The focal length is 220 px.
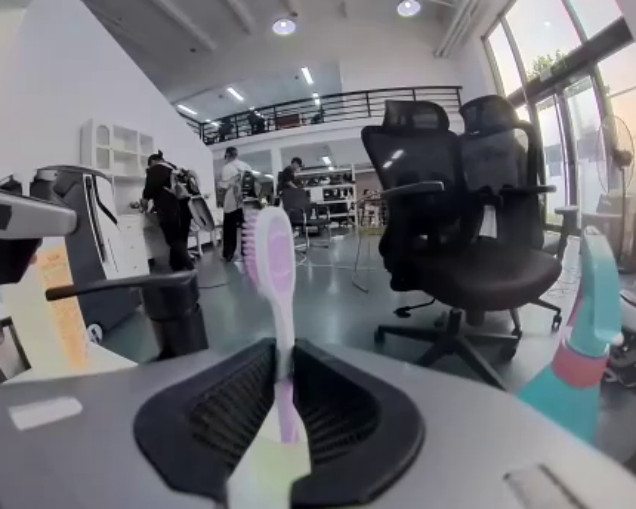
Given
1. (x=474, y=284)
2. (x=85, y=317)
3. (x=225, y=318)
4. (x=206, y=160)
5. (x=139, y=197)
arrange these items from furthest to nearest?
(x=206, y=160)
(x=139, y=197)
(x=225, y=318)
(x=85, y=317)
(x=474, y=284)

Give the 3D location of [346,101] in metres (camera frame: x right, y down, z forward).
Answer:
(0.851, -3.920, 5.023)

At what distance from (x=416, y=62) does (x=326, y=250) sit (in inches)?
214.96

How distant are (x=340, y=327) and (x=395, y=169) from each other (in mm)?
875

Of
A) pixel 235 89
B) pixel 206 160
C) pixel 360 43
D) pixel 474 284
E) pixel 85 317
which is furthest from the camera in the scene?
pixel 235 89

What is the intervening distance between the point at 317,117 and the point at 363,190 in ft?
7.825

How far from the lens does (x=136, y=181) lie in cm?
220.9

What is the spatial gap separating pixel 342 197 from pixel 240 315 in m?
4.860

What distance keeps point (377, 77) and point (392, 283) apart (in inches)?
243.28

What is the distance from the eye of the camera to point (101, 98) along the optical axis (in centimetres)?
149.1

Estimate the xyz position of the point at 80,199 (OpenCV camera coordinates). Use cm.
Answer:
(-132.0, -28.2, 81.0)

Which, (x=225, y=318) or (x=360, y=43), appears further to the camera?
(x=360, y=43)

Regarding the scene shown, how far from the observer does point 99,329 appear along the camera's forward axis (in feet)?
2.985

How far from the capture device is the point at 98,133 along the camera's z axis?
1.504m

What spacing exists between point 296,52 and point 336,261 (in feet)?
19.174

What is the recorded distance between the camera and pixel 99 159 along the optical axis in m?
1.590

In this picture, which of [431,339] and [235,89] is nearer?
[431,339]

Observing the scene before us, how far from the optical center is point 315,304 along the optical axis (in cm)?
158.1

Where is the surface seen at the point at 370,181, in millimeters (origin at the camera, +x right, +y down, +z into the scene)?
(1525, -2051, 6119)

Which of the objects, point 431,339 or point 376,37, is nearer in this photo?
point 431,339

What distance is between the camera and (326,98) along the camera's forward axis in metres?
5.084

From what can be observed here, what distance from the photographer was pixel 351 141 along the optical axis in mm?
5147

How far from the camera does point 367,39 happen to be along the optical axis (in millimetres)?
4301
